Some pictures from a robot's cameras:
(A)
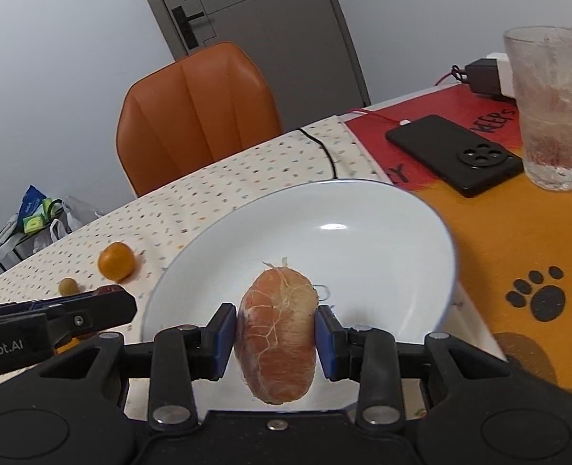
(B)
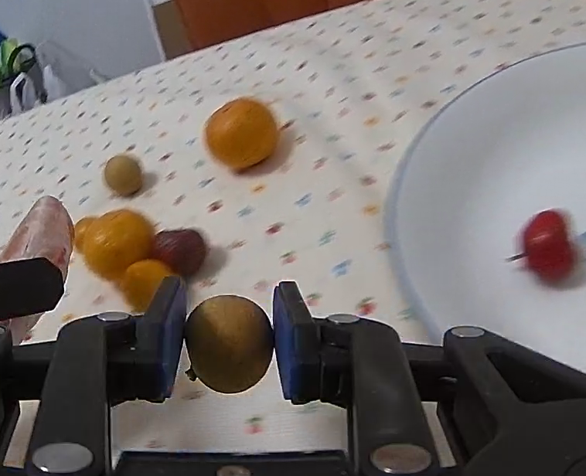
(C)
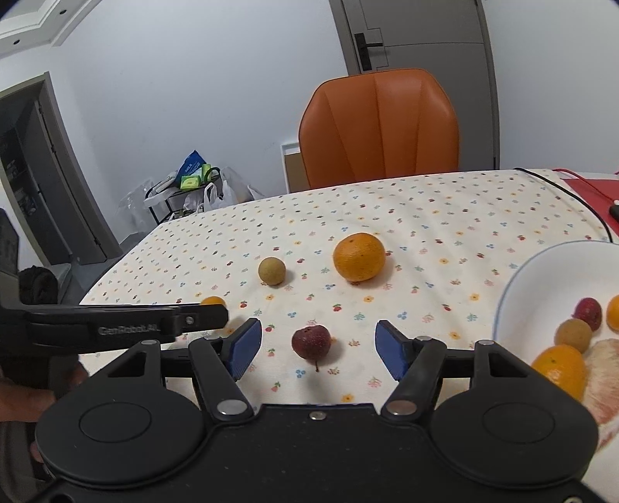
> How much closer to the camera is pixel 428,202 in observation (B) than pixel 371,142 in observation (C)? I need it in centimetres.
62.8 cm
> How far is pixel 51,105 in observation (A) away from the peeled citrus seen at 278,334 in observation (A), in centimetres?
212.9 cm
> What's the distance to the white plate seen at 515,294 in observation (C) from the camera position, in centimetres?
14.7 cm
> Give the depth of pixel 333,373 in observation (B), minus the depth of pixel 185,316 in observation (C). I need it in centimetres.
-5.6 cm
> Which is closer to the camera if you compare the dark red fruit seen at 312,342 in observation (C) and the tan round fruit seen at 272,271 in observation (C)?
the dark red fruit
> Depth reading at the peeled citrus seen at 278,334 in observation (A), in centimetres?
12.0 cm
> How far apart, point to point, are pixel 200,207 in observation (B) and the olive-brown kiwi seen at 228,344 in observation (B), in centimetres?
21.4 cm
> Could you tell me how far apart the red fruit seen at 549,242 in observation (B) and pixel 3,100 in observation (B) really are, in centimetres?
205.3 cm
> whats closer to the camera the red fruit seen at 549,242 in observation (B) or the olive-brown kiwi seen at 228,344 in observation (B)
the olive-brown kiwi
